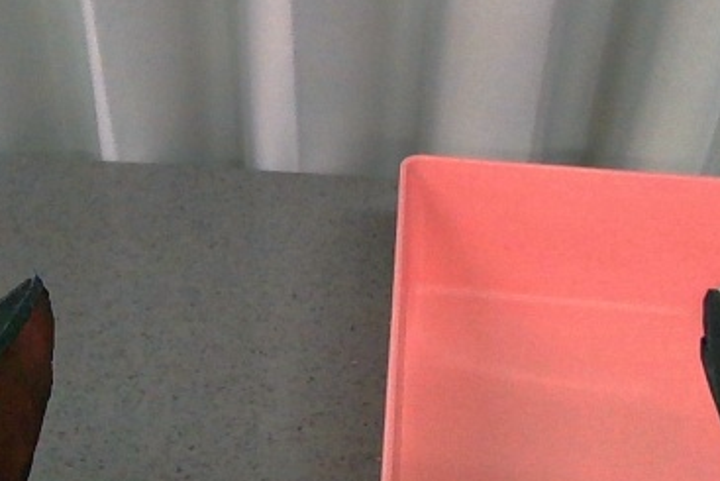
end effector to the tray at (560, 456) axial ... 19.9 centimetres
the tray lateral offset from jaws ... Right 13.1 centimetres
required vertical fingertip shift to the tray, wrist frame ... Down 29.4 centimetres
